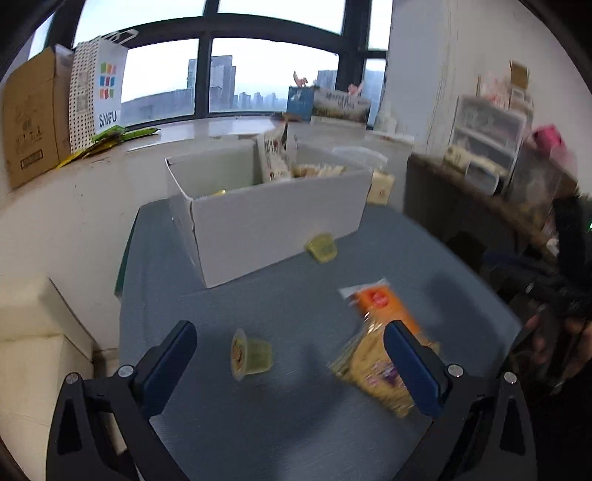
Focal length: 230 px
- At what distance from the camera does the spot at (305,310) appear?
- 26.0 centimeters
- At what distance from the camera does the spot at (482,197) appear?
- 47.7 centimeters
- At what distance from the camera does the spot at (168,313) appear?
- 23.1 centimeters
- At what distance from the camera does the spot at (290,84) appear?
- 87.6 centimeters
